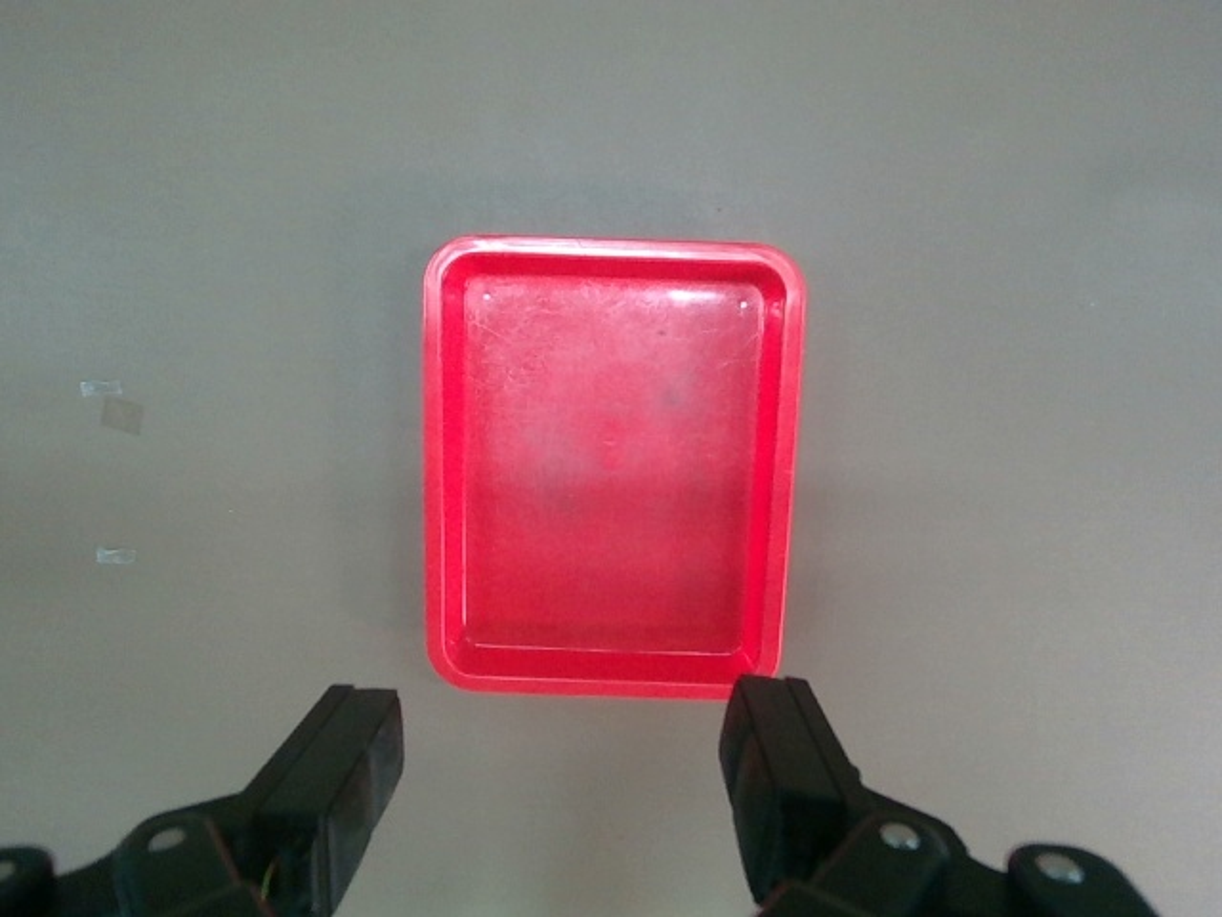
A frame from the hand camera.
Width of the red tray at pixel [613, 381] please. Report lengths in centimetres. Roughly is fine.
26
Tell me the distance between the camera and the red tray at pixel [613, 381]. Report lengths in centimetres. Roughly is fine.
55
